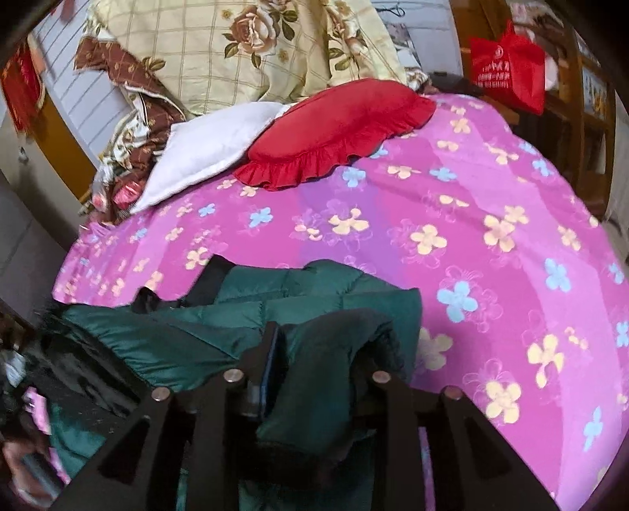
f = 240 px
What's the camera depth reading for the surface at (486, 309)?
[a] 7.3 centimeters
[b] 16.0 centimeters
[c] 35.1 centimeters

b

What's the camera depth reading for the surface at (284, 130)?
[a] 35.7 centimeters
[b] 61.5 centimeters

a

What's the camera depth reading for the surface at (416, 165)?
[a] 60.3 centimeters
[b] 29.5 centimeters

b

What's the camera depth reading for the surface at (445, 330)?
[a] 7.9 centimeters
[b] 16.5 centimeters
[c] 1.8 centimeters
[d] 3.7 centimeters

b

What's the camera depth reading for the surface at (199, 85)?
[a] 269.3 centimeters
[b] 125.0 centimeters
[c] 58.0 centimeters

c

